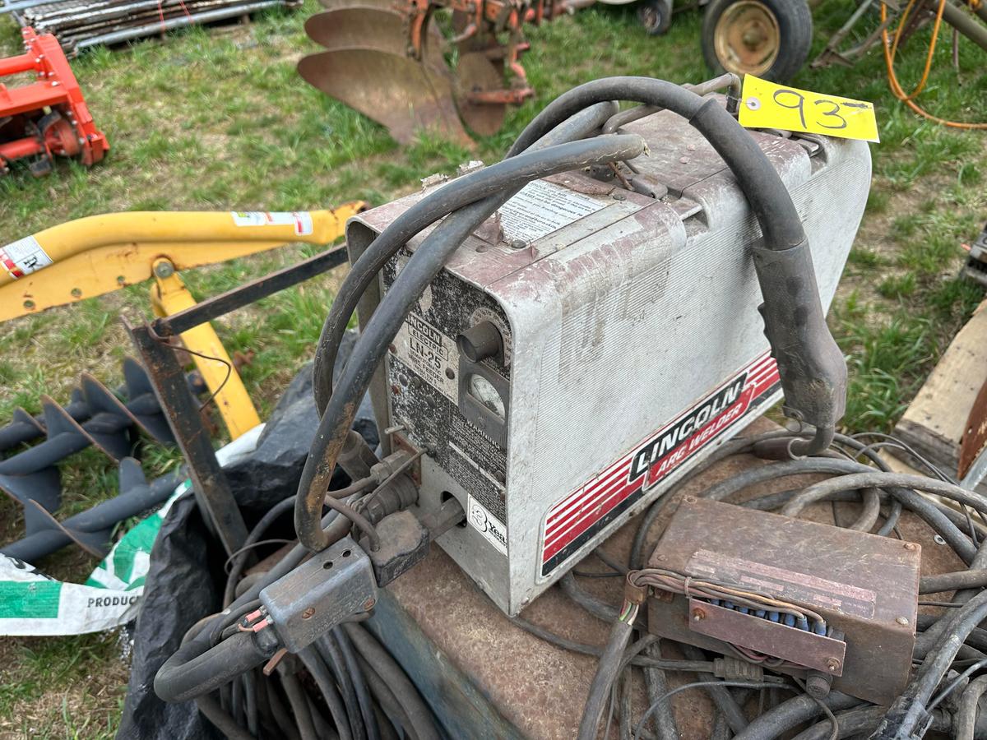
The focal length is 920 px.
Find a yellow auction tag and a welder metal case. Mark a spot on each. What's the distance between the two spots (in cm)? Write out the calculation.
Yellow auction tag: pixel (804, 110), depth ≈ 88.2 cm
Welder metal case: pixel (595, 344), depth ≈ 74.4 cm
Offset across the image ≈ 31.4 cm
Depth offset = 88.2 - 74.4 = 13.8 cm
Straight-line distance = sqrt(offset across the image^2 + depth offset^2) = sqrt(31.4^2 + 13.8^2) = 34.3 cm
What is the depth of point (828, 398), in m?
0.842
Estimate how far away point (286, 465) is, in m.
1.234
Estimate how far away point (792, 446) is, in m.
1.003
